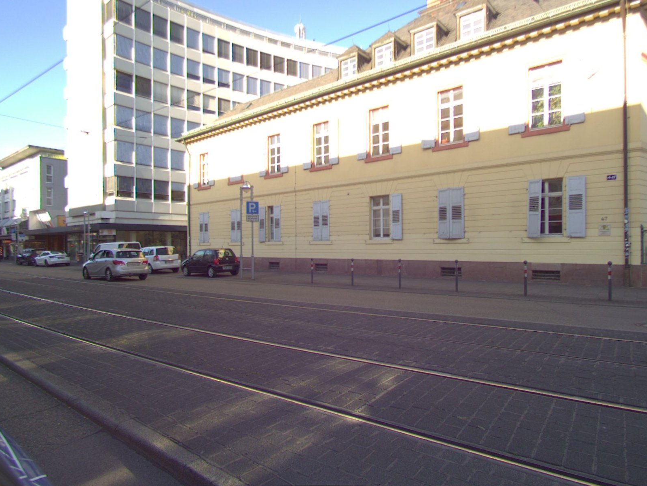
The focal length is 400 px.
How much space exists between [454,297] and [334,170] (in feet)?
34.3

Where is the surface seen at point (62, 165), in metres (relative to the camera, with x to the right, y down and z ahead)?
(-33.45, -9.71, 51.91)

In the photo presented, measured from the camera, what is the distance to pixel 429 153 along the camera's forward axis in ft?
56.2

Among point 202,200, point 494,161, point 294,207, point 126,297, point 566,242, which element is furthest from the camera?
point 202,200

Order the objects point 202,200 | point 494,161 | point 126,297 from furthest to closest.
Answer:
1. point 202,200
2. point 494,161
3. point 126,297

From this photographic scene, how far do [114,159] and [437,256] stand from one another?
108ft

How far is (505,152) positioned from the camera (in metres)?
15.1

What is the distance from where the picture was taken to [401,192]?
1794 centimetres

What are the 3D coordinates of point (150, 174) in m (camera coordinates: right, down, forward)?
(-17.02, -6.53, 39.76)

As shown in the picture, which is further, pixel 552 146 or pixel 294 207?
pixel 294 207

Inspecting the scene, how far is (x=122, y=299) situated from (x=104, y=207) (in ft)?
101

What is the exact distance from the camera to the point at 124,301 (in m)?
10.8

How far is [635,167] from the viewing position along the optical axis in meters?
12.7

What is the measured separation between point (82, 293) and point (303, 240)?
11.1m

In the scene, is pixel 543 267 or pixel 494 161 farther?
pixel 494 161

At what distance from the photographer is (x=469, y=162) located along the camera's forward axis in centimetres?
1601

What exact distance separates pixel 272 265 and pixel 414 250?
9.31 meters

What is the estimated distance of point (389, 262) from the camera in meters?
18.4

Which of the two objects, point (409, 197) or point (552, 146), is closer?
point (552, 146)

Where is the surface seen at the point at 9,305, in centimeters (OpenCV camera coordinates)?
(-810, 158, 1047)

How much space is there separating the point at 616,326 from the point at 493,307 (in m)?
2.75

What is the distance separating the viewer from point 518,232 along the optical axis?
14.9m

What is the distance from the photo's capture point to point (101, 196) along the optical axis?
38.2m
